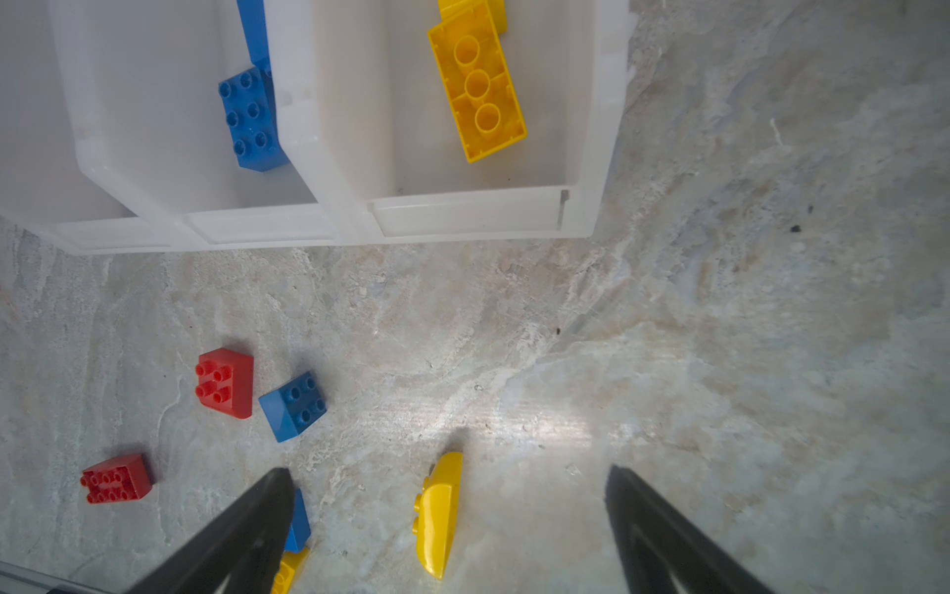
Sweeping a ruler's edge bottom-to-top across the picture, which object does it meet first, the blue brick at x=295, y=405 or the yellow lego at x=437, y=504?
the yellow lego
Hit the blue brick at x=295, y=405 sideways toward the nearest side edge of the frame. Which way is that, left or right?
left
